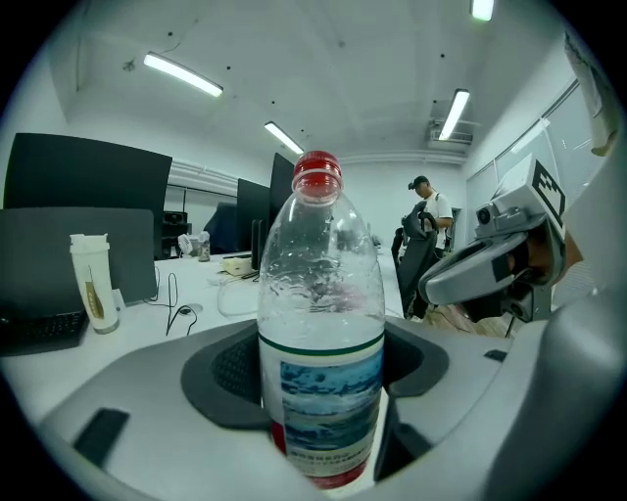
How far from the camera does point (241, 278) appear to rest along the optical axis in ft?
1.915

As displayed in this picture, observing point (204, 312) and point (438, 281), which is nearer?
point (438, 281)

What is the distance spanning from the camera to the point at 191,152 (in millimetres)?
2091

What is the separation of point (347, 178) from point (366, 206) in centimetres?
98.0

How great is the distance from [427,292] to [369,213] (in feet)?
12.377

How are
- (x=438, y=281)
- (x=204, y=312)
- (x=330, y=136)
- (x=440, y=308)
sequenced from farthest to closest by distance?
(x=330, y=136) > (x=440, y=308) > (x=204, y=312) > (x=438, y=281)

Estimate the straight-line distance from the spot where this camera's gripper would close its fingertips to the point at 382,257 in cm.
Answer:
147.5

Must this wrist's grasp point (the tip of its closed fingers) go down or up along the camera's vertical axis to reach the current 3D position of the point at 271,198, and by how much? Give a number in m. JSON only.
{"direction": "up", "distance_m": 0.220}

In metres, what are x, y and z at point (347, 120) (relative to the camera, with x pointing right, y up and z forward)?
(0.702, 2.876, 2.649)

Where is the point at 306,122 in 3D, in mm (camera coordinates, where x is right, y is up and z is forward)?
(-224, 2937, 2803)

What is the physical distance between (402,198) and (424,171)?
93.9 cm

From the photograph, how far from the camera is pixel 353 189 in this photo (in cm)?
370.5

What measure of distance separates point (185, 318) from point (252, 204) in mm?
631

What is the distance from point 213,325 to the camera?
0.267 m

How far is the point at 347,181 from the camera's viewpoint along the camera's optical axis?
3.759 m

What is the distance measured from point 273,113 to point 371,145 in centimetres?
255.6

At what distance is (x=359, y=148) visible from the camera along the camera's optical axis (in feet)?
11.829

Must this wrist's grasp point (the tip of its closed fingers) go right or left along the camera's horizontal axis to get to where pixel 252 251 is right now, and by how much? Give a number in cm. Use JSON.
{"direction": "left", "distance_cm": 29.7}

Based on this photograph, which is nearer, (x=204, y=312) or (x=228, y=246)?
(x=204, y=312)

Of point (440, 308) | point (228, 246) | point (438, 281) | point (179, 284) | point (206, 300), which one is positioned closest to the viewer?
point (438, 281)

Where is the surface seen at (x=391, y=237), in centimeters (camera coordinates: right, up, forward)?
(181.4, 29.0, 332.2)

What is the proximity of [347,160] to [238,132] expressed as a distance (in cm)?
286.8

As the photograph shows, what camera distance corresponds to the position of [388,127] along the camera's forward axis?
2624 millimetres

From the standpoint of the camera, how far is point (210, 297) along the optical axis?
1.257 ft

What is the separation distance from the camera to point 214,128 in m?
2.333

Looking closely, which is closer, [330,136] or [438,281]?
[438,281]

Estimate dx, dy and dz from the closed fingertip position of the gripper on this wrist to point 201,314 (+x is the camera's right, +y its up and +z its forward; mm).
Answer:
(-290, -108, 184)
